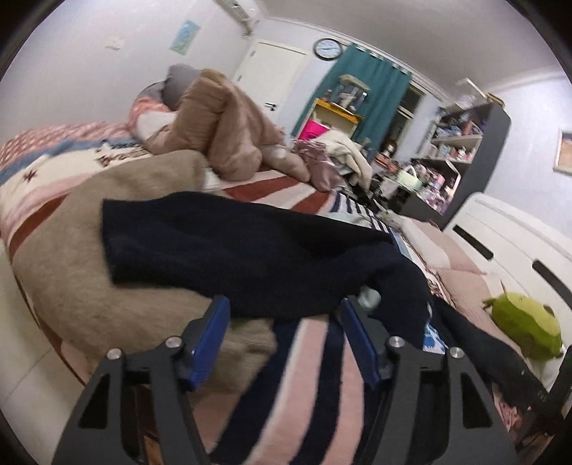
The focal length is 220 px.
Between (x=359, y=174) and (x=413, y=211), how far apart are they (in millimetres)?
614

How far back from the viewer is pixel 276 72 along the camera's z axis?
8.258ft

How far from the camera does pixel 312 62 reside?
7.720ft

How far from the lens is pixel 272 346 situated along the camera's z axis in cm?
16.7

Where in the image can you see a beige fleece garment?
[71,262]

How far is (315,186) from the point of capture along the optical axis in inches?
42.80

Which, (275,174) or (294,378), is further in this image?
(275,174)

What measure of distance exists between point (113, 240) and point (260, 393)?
0.584 feet

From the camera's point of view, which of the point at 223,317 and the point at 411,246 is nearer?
the point at 223,317

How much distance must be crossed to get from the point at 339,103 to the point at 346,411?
9.991 feet

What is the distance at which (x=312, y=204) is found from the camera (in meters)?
0.825

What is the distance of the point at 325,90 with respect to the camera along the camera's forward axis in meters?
2.396

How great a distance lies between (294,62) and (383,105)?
142.4 centimetres

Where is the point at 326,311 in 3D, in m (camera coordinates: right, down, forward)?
(0.060, 0.101, 0.302)

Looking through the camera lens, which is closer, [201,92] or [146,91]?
[201,92]

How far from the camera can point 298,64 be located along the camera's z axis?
2.406 meters

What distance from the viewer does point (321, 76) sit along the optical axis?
7.937 ft

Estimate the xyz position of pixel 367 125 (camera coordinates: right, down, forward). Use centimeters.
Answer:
(109.3, -154.8, 247.2)
